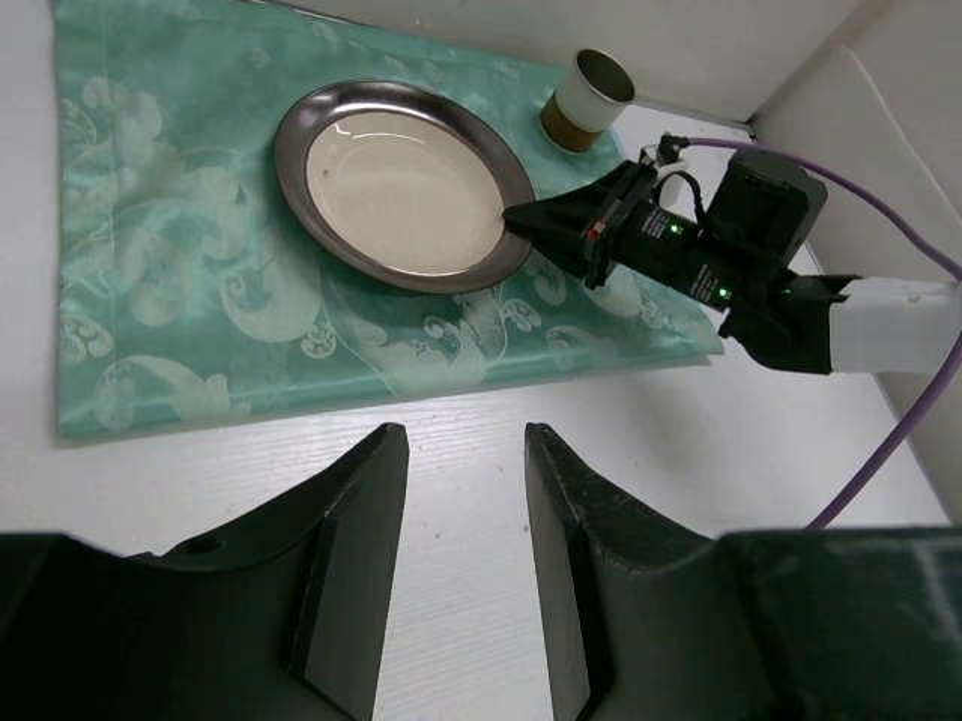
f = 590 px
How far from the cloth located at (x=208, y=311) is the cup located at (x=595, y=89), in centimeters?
approx 42.2 cm
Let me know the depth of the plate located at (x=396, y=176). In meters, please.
0.506 m.
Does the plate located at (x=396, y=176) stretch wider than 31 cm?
No
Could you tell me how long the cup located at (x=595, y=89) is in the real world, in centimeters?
Best guess, 10.4 cm.
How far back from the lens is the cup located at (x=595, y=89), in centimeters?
I'd say 57.7 cm.
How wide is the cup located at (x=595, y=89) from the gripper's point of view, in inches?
Probably around 2.7 in.
